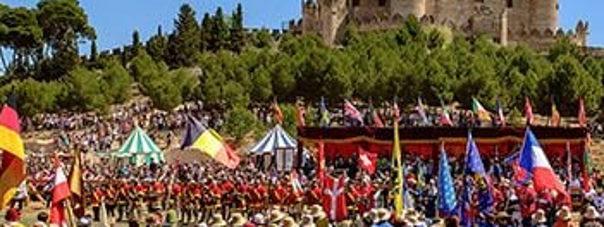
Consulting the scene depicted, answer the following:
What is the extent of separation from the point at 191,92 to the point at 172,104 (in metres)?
2.93

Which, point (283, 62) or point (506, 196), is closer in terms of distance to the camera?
point (506, 196)

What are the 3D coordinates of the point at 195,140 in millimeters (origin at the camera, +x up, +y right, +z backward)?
(-724, -2900, -26627)

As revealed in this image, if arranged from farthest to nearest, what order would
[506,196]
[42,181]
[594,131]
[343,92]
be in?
[343,92] → [594,131] → [42,181] → [506,196]

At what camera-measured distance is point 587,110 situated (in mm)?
74950

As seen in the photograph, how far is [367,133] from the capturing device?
4250 cm

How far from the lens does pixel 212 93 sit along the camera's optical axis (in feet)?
251

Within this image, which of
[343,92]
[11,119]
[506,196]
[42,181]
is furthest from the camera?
[343,92]

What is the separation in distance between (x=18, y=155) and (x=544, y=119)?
211 ft

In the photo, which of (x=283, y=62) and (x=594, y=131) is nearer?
(x=594, y=131)

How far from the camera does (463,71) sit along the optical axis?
7908 cm

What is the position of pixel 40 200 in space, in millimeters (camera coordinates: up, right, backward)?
(-3227, -9715, -36215)

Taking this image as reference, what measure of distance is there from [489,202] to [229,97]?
5111 cm

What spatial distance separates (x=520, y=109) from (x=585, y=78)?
5.34m

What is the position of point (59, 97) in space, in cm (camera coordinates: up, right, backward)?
(131, -1955, -7856)

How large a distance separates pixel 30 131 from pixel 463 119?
3235cm

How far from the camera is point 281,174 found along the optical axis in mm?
35484

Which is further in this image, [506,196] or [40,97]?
[40,97]

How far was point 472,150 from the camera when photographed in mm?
22009

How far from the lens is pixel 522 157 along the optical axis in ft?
65.8

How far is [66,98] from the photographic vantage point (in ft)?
258

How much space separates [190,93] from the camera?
7850 centimetres

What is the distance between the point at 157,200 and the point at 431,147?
1548cm
